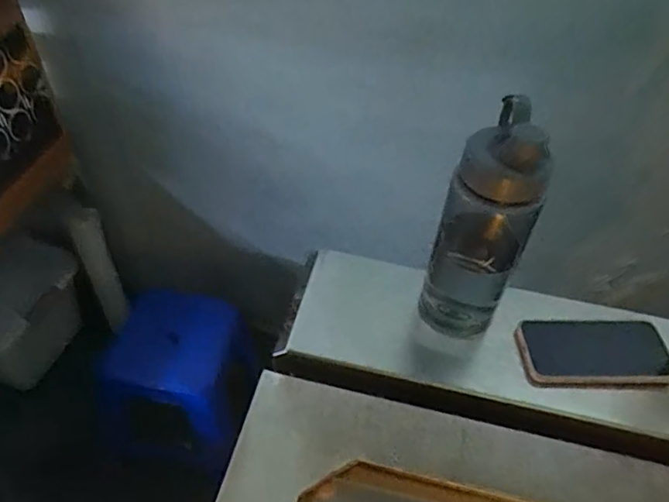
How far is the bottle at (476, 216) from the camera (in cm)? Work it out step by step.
Endpoints: (529, 98), (449, 336)
Actual span ~ 25.7 cm
Span in the image = sqrt((529 - 449)**2 + (336 - 98)**2) = 251 px
Focal length ~ 540 px
Depth = focal length * actual span / span in the image = 540 * 25.7 / 251 = 55.3 cm
